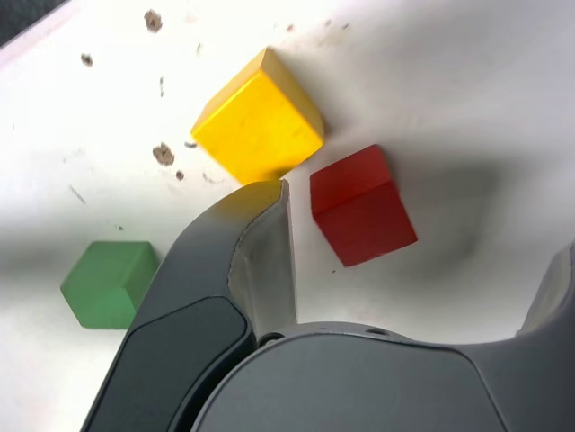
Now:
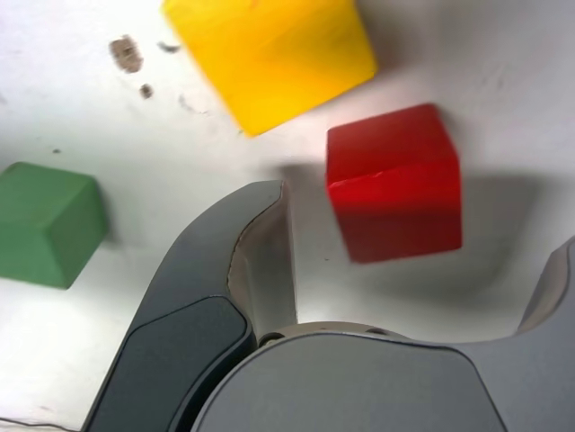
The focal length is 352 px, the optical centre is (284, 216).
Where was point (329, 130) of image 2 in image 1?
[311, 176]
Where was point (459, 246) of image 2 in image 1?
[416, 239]
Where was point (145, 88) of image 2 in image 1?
[178, 173]
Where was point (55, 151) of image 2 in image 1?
[119, 228]
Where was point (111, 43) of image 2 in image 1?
[154, 150]
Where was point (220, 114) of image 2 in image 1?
[232, 180]
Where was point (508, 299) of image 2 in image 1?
[488, 276]
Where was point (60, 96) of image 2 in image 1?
[121, 190]
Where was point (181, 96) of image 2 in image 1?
[204, 174]
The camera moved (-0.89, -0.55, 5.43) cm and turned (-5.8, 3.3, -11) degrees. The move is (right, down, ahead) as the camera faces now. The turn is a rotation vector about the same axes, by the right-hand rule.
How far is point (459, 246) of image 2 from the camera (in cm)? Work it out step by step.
Same point in image 1: (416, 239)
Lens distortion: small
With the camera's turn undone = (416, 239) rotated by (5.8, -3.3, 11) degrees = (390, 226)
Shift in x = 390 − 459 = -69 px
Pixels from centre = 390 − 284 = 106 px
Depth = (focal length × move right − pixels from centre × move ahead) ÷ shift = (352 × (-0.89) − 106 × 5.43) ÷ (-69) = (-313.28 − 575.58) ÷ (-69) = -888.86 ÷ (-69) = 12.9 cm
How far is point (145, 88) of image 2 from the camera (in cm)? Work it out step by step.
Same point in image 1: (178, 173)
Lens distortion: small
With the camera's turn undone = (178, 173) rotated by (5.8, -3.3, 11) degrees = (167, 113)
Shift in y = 113 − 88 = 25 px
Pixels from centre = 113 − 216 = -103 px
Depth = (focal length × move down − pixels from centre × move ahead) ÷ shift = (352 × (-0.55) − (-103) × 5.43) ÷ 25 = (-193.6 − (-559.29)) ÷ 25 = 365.69 ÷ 25 = 14.6 cm
